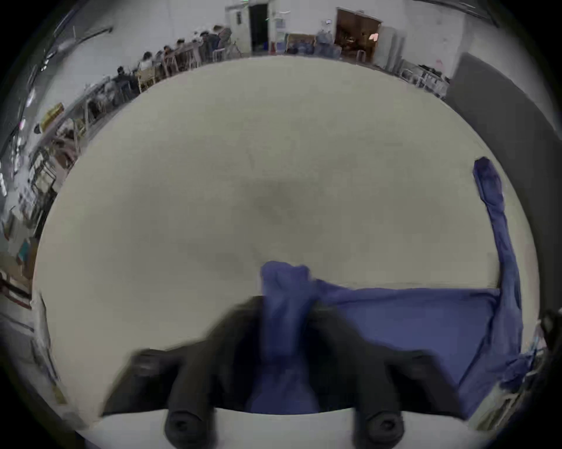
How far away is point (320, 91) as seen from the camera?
0.30 m

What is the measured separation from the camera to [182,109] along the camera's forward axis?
32.0cm

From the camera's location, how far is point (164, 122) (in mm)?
314

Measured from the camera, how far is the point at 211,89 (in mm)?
331

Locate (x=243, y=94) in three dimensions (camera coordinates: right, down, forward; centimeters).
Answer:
(-9.1, -31.5, 31.4)

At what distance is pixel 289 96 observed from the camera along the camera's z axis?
30.7 centimetres

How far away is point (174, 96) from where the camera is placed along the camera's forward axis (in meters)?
0.34

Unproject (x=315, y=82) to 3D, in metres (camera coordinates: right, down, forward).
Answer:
(0.086, -0.359, 0.314)

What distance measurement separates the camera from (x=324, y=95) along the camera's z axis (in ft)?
1.00

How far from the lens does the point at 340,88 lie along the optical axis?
1.011ft

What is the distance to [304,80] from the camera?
12.47 inches
